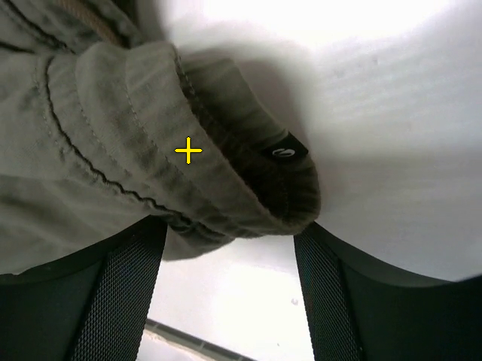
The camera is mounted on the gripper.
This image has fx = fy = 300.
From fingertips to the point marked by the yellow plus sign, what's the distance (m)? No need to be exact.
0.06 meters
